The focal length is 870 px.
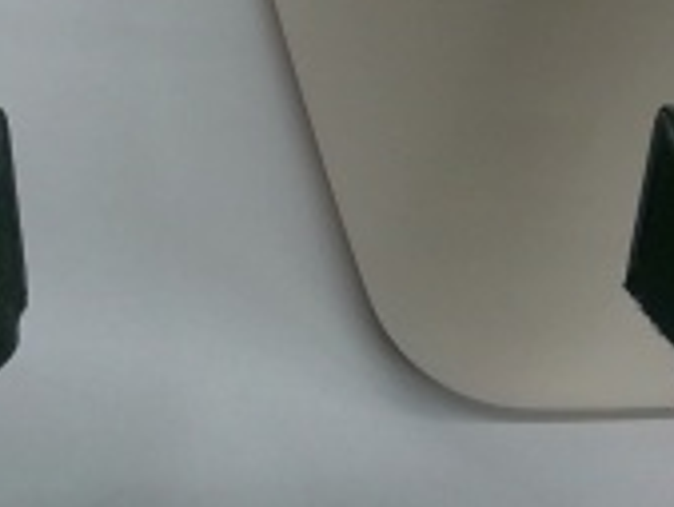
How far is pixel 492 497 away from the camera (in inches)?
7.31

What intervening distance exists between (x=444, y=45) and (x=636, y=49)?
0.136 feet

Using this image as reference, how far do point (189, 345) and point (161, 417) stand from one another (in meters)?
0.019

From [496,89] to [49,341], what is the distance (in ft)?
0.342

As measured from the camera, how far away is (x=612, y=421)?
20.9 centimetres

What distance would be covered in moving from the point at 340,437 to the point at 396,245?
0.042 m

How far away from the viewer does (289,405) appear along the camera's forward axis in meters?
0.186

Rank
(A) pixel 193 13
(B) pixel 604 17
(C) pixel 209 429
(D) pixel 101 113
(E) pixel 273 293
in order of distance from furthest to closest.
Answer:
(A) pixel 193 13, (D) pixel 101 113, (E) pixel 273 293, (C) pixel 209 429, (B) pixel 604 17

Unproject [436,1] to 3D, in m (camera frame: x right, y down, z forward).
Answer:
(0.018, -0.047, 0.161)

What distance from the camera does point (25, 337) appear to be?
17.8 centimetres

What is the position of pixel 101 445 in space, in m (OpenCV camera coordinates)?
(-0.046, 0.037, 0.168)

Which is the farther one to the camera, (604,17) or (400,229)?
(400,229)

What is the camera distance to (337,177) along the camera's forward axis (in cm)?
21.9

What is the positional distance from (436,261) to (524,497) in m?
0.055

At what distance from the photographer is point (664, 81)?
125 mm

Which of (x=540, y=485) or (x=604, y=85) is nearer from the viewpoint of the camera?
(x=604, y=85)

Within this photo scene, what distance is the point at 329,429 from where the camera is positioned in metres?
0.185

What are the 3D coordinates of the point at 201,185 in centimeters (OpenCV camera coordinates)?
(-3.6, -1.8, 22.3)

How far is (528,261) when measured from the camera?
0.157 m

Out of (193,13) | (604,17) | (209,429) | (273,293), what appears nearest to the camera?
(604,17)

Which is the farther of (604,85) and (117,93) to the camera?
(117,93)

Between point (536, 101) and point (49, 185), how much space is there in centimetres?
12.5

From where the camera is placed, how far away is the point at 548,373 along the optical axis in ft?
0.596
